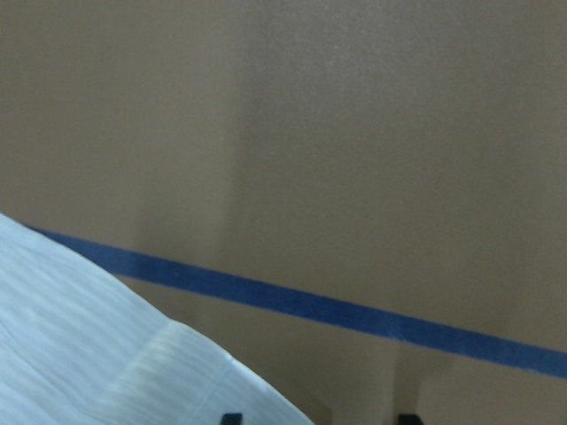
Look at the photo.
### Please tell me the depth of pixel (x=28, y=226) as seen from the camera.
0.154 m

### what is distance of pixel (x=508, y=236) to the camera
0.155 m

### i need the depth for pixel (x=394, y=217)
0.155 m

### Report the point-to-point distance between pixel (x=394, y=217) and pixel (x=28, y=226).
0.138 m

### How far is pixel (x=357, y=282) from where the picture was taken?
0.156 m

### How far away from the viewer does pixel (x=99, y=390) sit?
0.154 m

### Pixel (x=183, y=25) — depth?
0.150 m

